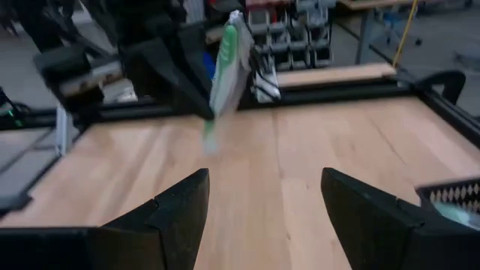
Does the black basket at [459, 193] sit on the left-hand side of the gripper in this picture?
nope
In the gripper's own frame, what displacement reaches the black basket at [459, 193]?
right: 226mm / down: 94mm / forward: 127mm
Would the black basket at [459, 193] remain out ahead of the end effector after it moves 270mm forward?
nope
